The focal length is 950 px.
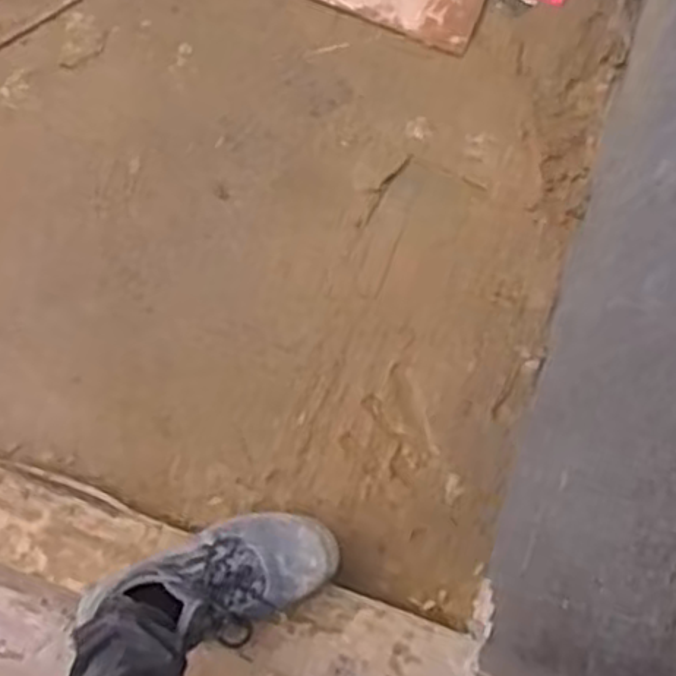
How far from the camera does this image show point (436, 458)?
1.30 meters

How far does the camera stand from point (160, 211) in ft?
4.34

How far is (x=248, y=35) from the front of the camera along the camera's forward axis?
4.550 feet

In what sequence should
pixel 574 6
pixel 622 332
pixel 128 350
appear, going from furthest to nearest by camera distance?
pixel 574 6, pixel 128 350, pixel 622 332

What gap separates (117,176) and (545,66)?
2.190 feet

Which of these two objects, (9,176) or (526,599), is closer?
(526,599)

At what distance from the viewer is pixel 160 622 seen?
101.7cm

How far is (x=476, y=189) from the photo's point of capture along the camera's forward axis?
1.38 m

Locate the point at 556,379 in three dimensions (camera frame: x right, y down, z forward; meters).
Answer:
(0.279, 0.050, 1.254)

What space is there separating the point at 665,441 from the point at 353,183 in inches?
24.86

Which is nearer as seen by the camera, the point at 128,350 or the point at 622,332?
the point at 622,332

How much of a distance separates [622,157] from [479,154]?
0.21m

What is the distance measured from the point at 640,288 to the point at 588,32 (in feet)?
1.93

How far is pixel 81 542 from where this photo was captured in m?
1.17

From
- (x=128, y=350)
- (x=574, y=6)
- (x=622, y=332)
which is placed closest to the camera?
(x=622, y=332)

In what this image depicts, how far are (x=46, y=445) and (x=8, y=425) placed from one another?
5.9 centimetres

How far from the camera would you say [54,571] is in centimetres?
116.1

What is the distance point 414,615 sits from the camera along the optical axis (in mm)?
1244

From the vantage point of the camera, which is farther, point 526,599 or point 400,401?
point 400,401

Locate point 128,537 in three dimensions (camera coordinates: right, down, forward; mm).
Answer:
(-259, 243, 1181)

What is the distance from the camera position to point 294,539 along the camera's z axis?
1.12 meters

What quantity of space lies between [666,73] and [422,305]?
439 mm

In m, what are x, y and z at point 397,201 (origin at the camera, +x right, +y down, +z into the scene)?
(0.085, -0.199, 1.365)
